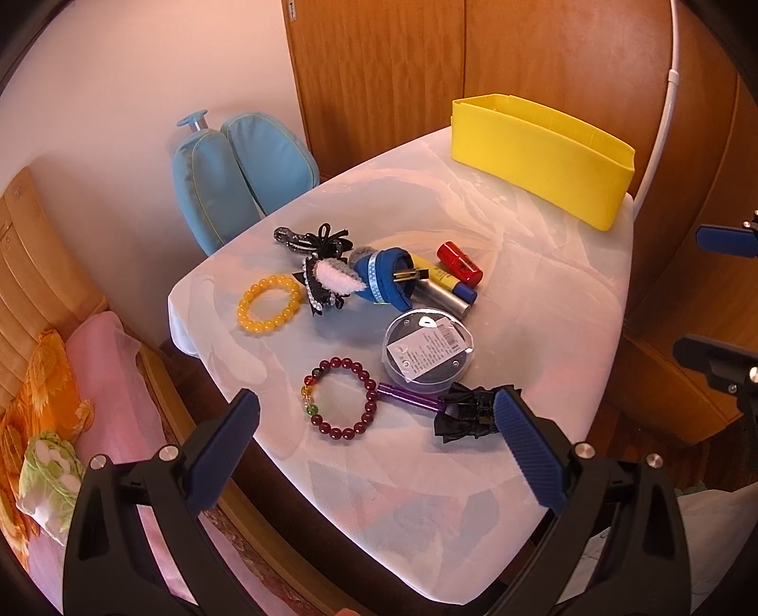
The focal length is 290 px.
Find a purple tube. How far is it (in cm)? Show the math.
Position in the image: (388, 390)
Opposite edges: (377, 386), (445, 409)
Apparent size = √((445 - 377)² + (409 - 386)²) = 72 px
Actual size ≈ 5.9 cm
Depth = focal length · actual size / apparent size = 290 · 5.9 / 72 = 23.8 cm
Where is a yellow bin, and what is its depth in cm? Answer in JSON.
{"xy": [543, 150], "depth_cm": 34.4}
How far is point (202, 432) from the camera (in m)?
0.080
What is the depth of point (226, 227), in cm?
67.5
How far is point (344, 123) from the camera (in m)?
0.935
